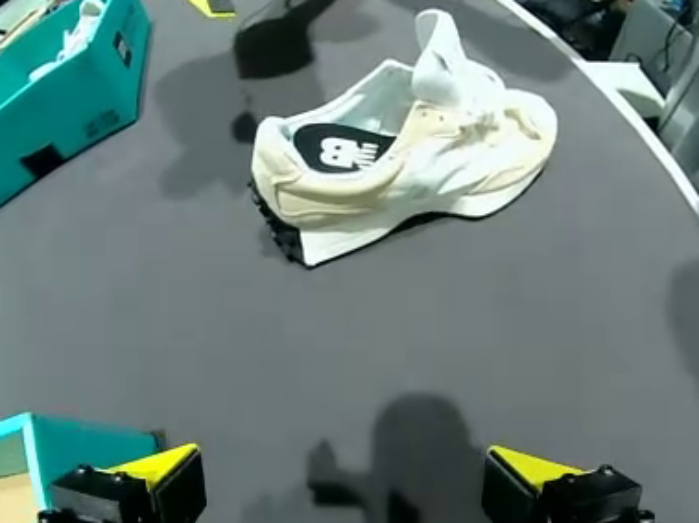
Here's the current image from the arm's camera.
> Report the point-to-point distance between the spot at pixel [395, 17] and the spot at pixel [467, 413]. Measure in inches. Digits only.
21.6
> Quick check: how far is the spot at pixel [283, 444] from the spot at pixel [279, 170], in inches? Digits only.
7.7
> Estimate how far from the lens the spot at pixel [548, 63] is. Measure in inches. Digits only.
17.7
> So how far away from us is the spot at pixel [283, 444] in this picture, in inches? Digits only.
10.3
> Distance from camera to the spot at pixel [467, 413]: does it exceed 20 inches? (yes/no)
No.
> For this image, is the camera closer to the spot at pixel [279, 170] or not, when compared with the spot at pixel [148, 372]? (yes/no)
Yes.
